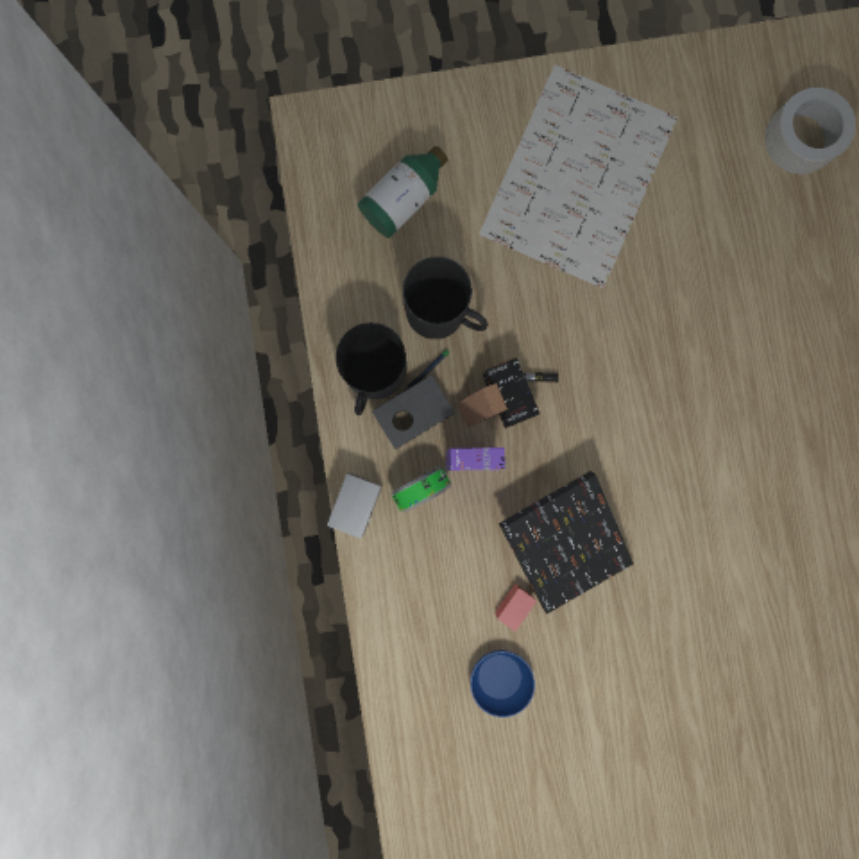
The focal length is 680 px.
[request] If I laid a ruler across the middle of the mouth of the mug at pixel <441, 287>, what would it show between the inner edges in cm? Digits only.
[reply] 9.1
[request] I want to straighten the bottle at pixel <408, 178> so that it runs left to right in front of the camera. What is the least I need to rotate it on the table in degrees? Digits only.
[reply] 46
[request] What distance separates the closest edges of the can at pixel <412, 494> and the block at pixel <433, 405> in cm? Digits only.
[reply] 5.3
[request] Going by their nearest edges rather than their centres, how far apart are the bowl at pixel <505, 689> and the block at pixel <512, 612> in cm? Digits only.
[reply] 3.0
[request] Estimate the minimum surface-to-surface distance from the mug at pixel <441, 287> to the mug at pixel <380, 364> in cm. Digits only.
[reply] 3.1
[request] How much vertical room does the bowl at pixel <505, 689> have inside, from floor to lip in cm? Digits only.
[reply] 3.5
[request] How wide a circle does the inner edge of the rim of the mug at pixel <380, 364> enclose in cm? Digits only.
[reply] 9.6
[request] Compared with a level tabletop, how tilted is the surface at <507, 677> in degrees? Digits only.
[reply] 0
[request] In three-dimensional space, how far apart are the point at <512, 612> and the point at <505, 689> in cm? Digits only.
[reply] 12.5
